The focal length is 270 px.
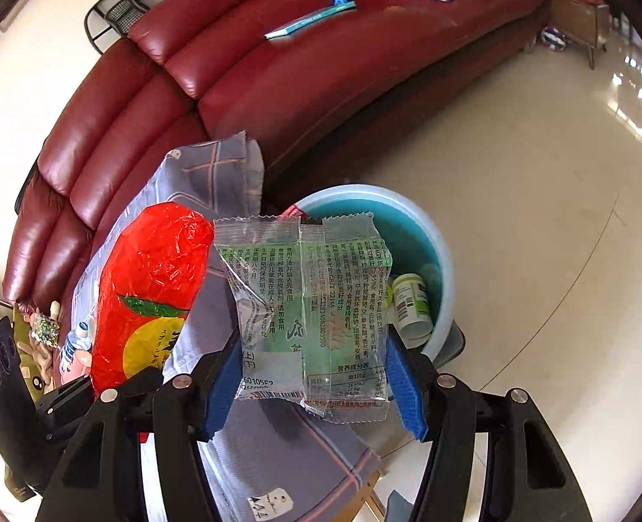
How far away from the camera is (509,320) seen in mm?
498

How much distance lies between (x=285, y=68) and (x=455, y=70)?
1.596 feet

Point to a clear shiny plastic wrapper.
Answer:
(306, 314)

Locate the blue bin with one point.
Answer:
(444, 262)

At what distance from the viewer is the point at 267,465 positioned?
7.29 inches

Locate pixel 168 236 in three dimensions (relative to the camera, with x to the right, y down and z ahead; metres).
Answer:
(-0.114, -0.019, 0.175)

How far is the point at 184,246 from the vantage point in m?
0.179

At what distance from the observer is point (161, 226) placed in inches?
6.86

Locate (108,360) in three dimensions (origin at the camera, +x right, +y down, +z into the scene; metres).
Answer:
(-0.149, 0.070, 0.132)

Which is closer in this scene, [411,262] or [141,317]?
[141,317]

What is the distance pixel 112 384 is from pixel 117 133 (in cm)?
103.3

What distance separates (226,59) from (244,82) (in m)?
0.300

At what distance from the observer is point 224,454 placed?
180 millimetres

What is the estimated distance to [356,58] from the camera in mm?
451

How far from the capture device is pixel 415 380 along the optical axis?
7.3 centimetres

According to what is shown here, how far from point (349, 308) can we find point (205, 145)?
543 mm

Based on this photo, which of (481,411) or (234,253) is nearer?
(481,411)

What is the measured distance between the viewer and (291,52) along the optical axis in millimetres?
532

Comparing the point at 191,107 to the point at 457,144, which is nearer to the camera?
the point at 457,144
